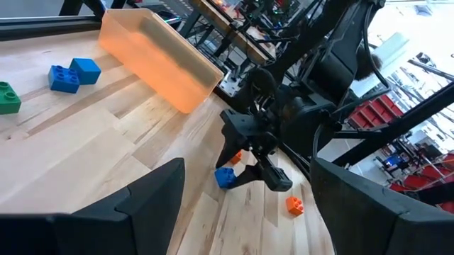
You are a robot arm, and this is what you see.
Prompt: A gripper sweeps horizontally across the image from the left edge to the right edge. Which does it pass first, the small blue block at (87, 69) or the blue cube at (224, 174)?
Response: The small blue block.

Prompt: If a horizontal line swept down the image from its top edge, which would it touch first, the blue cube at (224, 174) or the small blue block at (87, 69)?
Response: The small blue block.

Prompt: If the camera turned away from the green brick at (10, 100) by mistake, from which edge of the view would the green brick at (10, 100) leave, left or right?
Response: Left.

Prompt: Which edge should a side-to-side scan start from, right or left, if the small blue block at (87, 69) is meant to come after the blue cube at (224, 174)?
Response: Right.

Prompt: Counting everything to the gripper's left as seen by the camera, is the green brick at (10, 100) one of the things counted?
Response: Yes.

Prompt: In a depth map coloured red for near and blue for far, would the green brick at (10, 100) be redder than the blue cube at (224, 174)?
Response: Yes.

